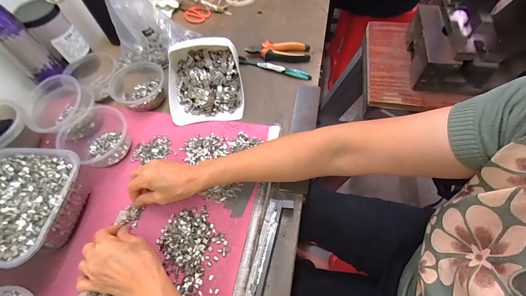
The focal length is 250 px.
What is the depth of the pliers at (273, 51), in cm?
60.1
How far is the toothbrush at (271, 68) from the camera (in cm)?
57.6
